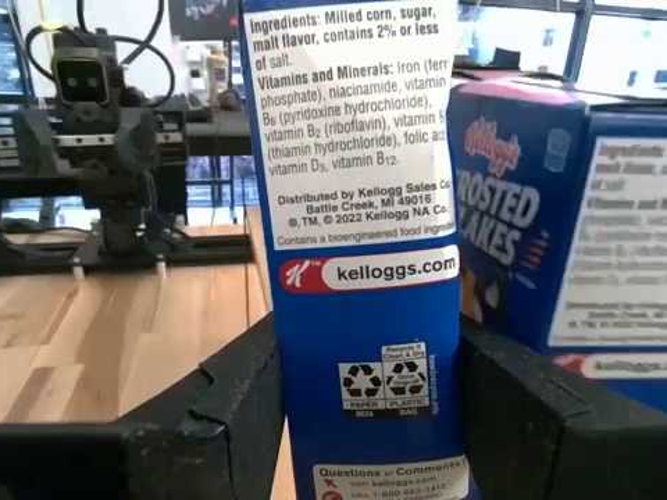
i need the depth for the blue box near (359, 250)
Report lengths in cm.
I'd say 8.3 centimetres.
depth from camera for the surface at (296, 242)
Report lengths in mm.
83 millimetres from the camera.
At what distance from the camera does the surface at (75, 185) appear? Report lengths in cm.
Looks like 58.2 centimetres.
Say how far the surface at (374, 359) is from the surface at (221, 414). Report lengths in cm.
About 3.4 centimetres.
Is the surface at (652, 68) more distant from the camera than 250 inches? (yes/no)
No.
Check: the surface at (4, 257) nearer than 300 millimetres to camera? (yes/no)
No.
